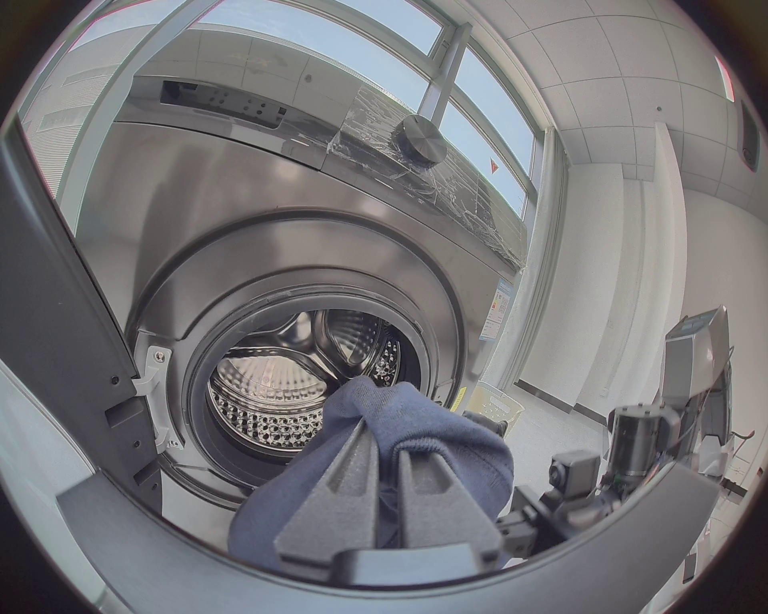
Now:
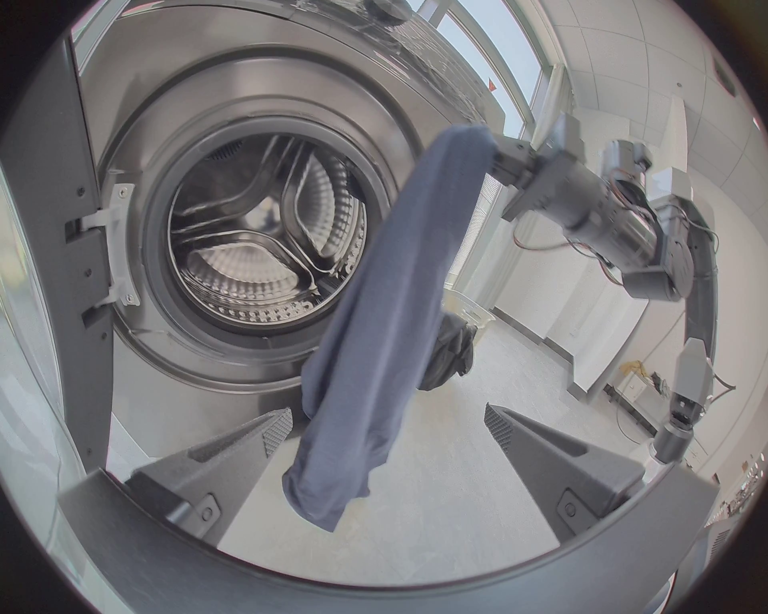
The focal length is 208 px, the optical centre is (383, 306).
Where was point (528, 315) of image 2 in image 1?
[554, 384]
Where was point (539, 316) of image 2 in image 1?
[566, 382]
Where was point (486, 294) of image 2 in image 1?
[509, 370]
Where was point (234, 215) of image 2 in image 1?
[267, 331]
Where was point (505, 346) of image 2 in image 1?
[535, 422]
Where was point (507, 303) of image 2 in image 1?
[531, 374]
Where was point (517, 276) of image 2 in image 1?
[539, 345]
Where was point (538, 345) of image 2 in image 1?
[569, 414]
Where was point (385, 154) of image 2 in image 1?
[422, 309]
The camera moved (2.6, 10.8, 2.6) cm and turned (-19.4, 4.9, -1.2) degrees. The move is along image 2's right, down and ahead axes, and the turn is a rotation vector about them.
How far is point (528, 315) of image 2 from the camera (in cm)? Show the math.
In image 1: (554, 384)
Lens distortion: too large to triangulate
Depth by eye ≈ 197.6 cm
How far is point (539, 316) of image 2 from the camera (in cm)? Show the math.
In image 1: (566, 382)
Lens distortion: too large to triangulate
Depth by eye ≈ 189.4 cm
